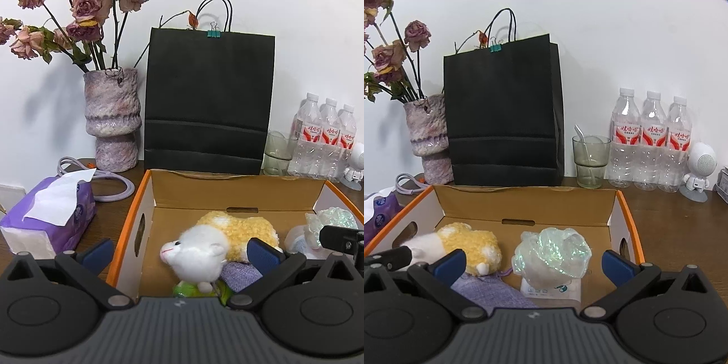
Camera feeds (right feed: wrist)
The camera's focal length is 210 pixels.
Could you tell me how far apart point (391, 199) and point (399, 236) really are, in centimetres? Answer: 12.5 cm
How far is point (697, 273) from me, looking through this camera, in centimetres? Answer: 6.9 cm
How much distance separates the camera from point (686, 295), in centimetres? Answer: 5.3 cm
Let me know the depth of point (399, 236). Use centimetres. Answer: 25.1 cm
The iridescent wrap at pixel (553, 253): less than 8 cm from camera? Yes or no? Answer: no
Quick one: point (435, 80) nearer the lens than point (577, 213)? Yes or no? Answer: no
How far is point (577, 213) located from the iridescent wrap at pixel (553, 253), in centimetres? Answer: 17.1 cm
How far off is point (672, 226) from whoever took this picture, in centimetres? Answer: 33.2 cm
